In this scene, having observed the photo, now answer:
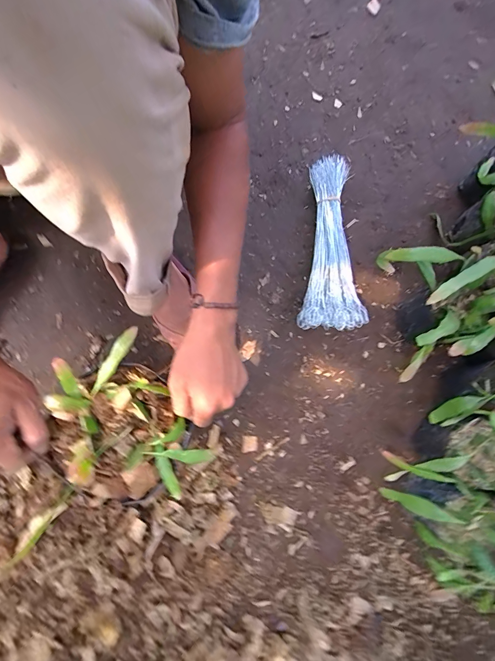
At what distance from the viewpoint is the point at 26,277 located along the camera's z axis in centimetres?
52.9

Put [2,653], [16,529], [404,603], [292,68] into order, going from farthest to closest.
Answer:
1. [292,68]
2. [404,603]
3. [16,529]
4. [2,653]

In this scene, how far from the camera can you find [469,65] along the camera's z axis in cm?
62.9

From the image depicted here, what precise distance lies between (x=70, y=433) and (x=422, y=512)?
0.469 metres

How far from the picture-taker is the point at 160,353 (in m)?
0.525

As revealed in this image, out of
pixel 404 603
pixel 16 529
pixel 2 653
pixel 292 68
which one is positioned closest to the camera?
pixel 2 653

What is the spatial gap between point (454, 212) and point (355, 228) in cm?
18.6

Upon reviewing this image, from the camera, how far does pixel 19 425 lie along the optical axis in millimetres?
326

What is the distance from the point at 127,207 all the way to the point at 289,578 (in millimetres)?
573

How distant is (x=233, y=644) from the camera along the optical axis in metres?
0.456

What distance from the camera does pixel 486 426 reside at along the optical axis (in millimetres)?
437

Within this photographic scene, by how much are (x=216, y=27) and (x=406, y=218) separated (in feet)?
1.675

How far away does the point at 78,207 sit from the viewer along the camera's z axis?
19.1 centimetres

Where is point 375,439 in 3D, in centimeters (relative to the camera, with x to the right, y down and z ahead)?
(22.0, 18.7, 54.7)

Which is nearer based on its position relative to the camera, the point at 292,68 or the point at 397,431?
the point at 397,431

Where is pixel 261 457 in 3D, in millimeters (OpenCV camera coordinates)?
(23, 211, 529)

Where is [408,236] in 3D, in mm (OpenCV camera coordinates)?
(293, -170, 580)

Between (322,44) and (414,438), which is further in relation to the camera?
(322,44)

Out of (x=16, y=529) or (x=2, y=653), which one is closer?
(x=2, y=653)

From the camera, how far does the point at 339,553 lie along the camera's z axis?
51.9 centimetres

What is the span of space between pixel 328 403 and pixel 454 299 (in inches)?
9.95

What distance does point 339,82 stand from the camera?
0.613 meters

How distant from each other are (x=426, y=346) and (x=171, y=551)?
1.507ft
